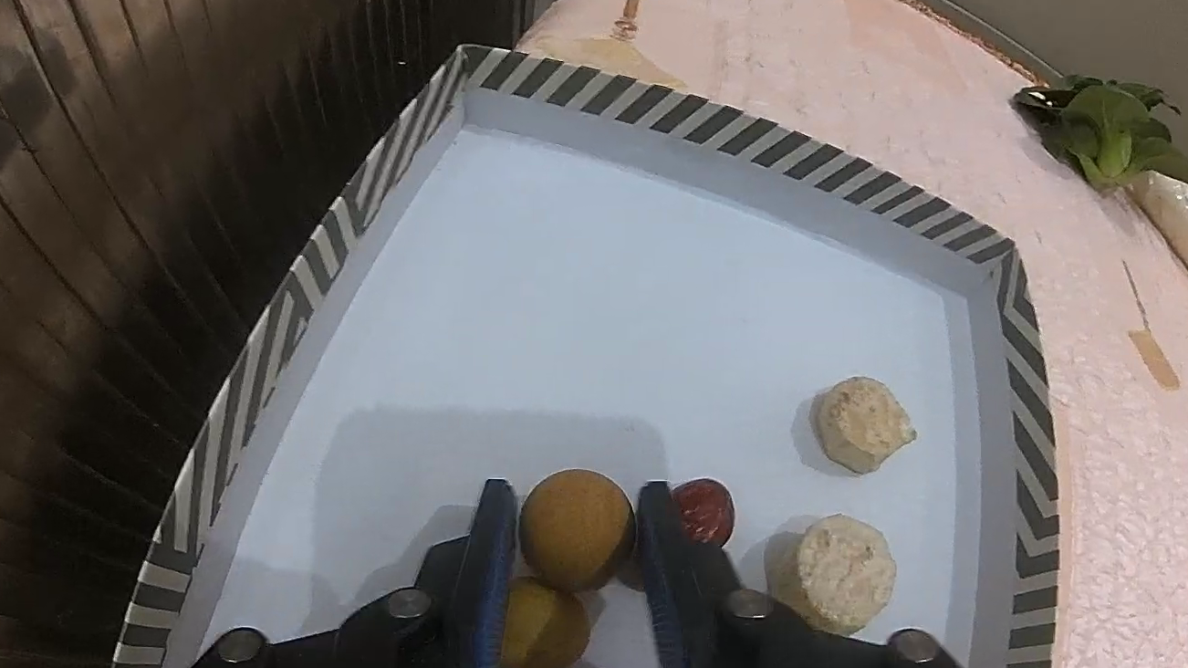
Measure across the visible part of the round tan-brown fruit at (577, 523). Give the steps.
True size ≈ 2.5 cm
Endpoints: (577, 469), (577, 590)
Size in pixels = 590 - 469 = 121 px
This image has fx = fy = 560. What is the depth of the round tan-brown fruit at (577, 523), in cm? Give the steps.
Depth = focal length × true size / size in pixels = 560 × 2.5 / 121 = 11.6 cm
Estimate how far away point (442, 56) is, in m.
0.443
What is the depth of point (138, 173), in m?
0.192
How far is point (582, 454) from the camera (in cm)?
14.8
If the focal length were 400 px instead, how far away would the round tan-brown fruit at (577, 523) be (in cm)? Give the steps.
Depth = focal length × true size / size in pixels = 400 × 2.5 / 121 = 8.3 cm
